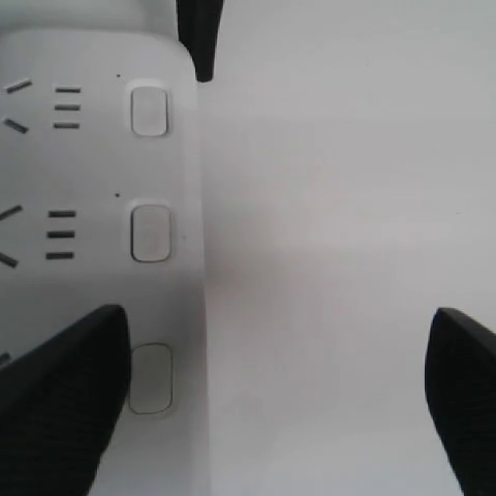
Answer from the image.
- What move in the plane perpendicular to the gripper's axis makes the tool tip face the switch located at <151, 219> head-on? Answer in cm.
= 3.8 to the left, 2.1 up
- How far must you still advance to be level with the switch located at <151, 219>? Answer in cm. Just the number.
= 4.6
